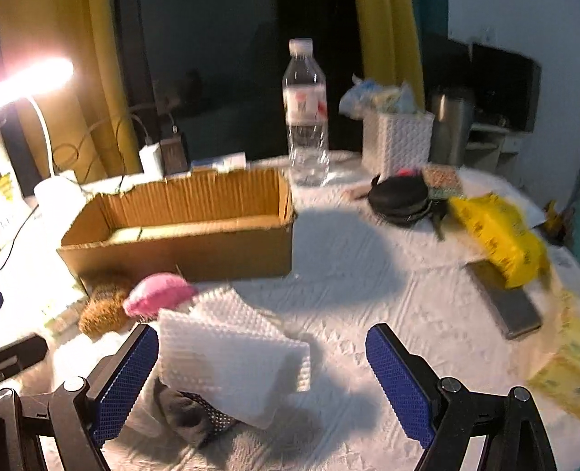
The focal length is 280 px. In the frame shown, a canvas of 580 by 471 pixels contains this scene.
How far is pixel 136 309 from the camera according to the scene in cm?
19.7

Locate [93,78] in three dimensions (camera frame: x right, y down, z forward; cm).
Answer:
(-43.8, -37.2, 45.3)

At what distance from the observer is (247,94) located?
0.824m

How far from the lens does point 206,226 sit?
1.167ft

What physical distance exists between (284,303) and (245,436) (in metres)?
0.127

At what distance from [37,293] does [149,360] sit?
1.042 feet

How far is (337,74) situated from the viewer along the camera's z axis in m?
0.873

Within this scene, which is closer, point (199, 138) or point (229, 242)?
point (229, 242)

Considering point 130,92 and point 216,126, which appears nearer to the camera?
point 130,92

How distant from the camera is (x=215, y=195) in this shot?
0.347m

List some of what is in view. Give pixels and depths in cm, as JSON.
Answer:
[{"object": "dark cloth", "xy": [192, 414], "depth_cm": 15.2}, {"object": "open cardboard box", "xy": [183, 240], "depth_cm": 23.2}]

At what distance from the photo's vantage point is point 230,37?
69.8 cm

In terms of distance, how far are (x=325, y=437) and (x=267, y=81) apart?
93.3 centimetres

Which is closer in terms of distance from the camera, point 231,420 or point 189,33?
point 231,420

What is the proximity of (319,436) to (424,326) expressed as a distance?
0.434 feet

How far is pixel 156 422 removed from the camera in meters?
0.146

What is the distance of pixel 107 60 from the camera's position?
0.434 meters

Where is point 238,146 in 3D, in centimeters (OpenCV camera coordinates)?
(-17.1, -30.5, 91.4)
